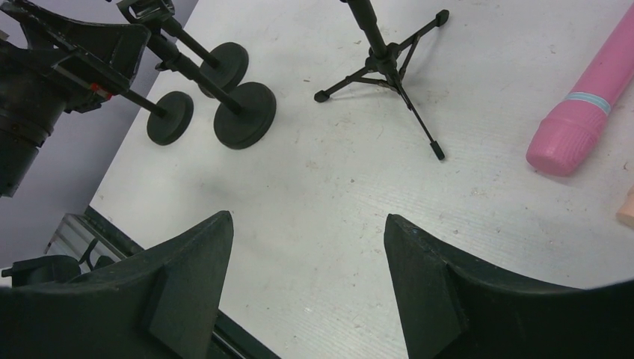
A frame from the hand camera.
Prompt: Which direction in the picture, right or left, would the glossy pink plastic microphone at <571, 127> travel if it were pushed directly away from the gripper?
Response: right

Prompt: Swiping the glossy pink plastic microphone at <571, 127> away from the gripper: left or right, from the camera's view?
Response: right

